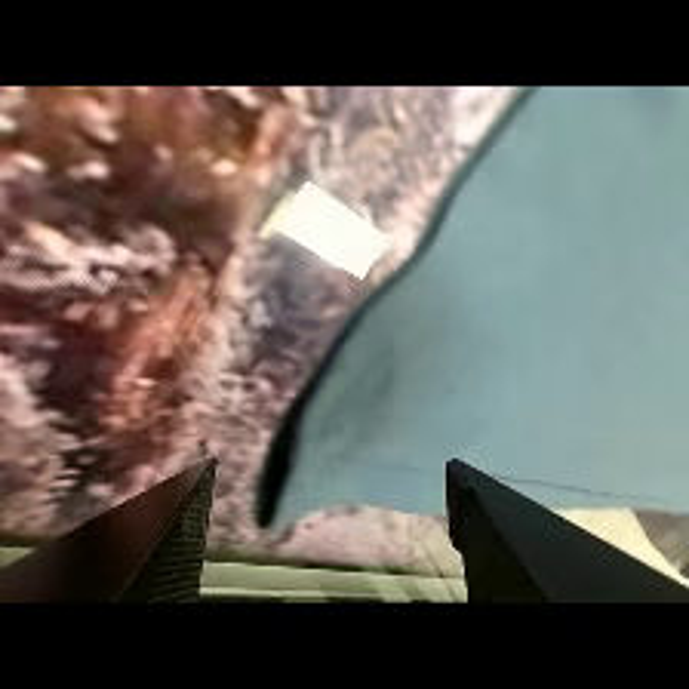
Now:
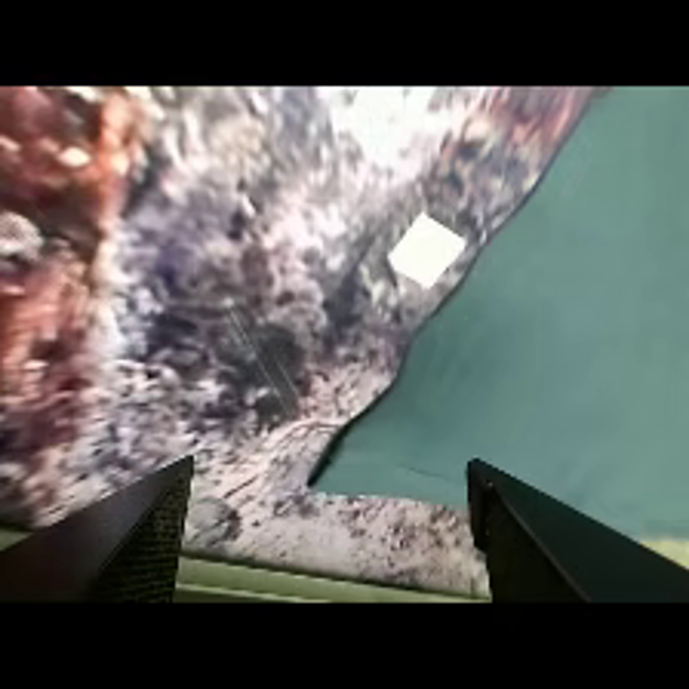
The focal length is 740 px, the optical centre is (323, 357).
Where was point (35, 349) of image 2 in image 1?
[148, 367]
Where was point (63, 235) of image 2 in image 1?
[196, 249]
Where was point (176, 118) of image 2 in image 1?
[324, 128]
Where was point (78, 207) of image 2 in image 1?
[216, 220]
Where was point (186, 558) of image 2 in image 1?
[243, 564]
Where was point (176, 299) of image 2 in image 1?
[287, 311]
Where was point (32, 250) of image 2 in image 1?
[164, 265]
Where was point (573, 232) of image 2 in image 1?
[622, 239]
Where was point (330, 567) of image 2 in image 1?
[363, 560]
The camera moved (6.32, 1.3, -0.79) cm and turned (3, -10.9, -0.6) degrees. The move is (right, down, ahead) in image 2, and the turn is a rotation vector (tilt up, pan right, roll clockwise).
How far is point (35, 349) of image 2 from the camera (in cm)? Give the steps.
Same point in image 1: (148, 367)
Lens distortion: small
With the camera's turn undone = (148, 367) rotated by (-3, 10.9, 0.6) degrees = (291, 404)
Parallax in x = 291 - 35 = 256 px
Pixels from centre = 291 - 323 = -32 px
Depth = (focal length * move right - pixels from centre * move ahead) / parallax = (740 * 6.32 - (-32) * (-0.79)) / 256 = (4676.8 - 25.28) / 256 = 4651.52 / 256 = 18.2 cm
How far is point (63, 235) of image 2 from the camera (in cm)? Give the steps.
Same point in image 1: (196, 249)
Lens distortion: small
With the camera's turn undone = (196, 249) rotated by (-3, 10.9, 0.6) degrees = (339, 289)
Parallax in x = 339 - 63 = 276 px
Pixels from centre = 339 - 323 = 16 px
Depth = (focal length * move right - pixels from centre * move ahead) / parallax = (740 * 6.32 - 16 * (-0.79)) / 276 = (4676.8 - (-12.64)) / 276 = 4689.44 / 276 = 17.0 cm
